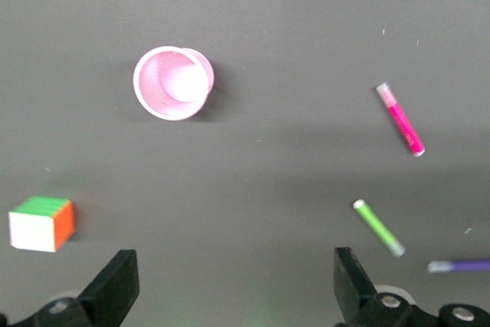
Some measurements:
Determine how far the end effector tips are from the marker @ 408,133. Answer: 44.4 centimeters
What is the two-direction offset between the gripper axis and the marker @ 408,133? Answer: right by 24.5 centimeters and up by 4.6 centimeters
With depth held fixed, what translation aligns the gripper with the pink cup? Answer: left by 11.6 centimeters and up by 13.1 centimeters
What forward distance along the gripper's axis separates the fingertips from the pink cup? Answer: 34.8 centimeters
